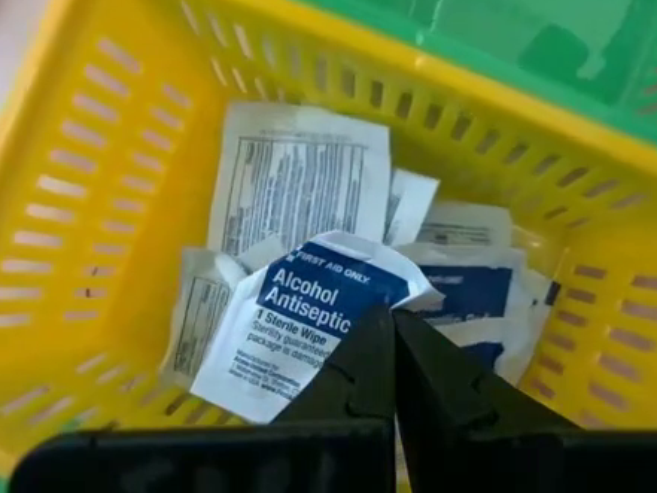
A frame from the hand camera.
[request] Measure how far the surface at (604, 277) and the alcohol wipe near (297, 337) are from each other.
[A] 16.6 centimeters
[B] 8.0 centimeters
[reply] B
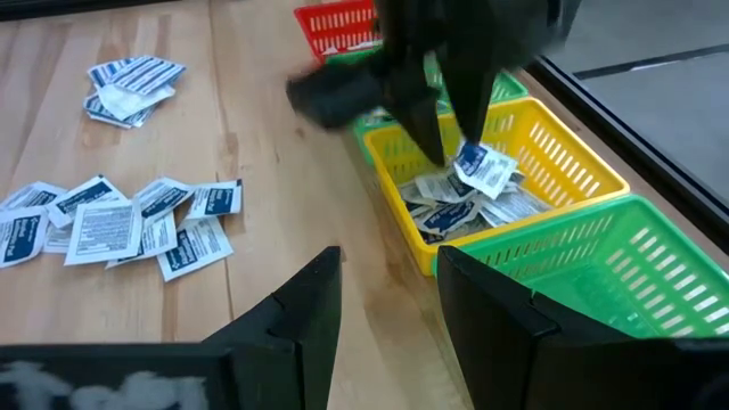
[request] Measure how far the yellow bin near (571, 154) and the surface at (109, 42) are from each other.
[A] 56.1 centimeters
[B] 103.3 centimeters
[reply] A
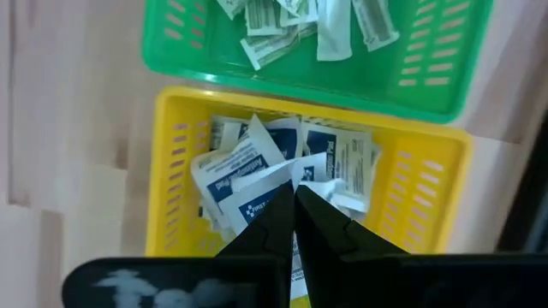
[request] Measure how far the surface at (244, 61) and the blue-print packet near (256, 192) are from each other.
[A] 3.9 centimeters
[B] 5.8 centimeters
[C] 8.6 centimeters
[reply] C
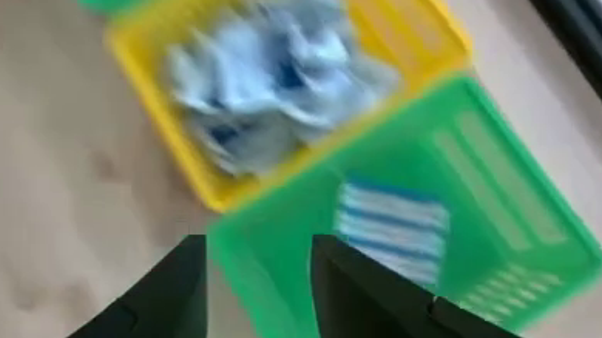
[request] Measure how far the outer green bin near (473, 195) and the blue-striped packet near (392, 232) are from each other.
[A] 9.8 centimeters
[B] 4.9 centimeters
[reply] B
